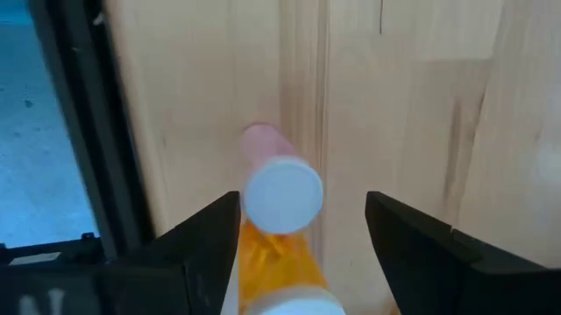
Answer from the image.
The white cap at pixel 283,196 sits 2 cm from the gripper's fingertips.
